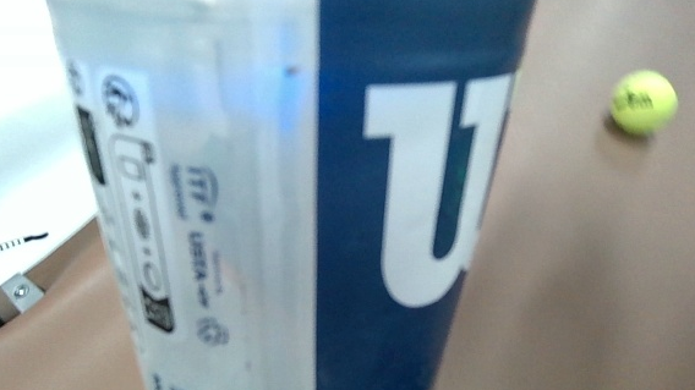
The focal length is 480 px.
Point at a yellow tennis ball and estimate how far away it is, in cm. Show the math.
Position in the image: (645, 103)
Opposite edges: (625, 76), (659, 127)
Span in the image = √((659 − 625)² + (127 − 76)²) = 61 px
Real span ≈ 7.9 cm
Distance = focal length × real span ÷ span in the image = 480 × 7.9 ÷ 61 = 62.2 cm
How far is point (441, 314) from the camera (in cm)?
7.7
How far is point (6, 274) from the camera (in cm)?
41.4
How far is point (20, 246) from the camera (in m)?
0.433
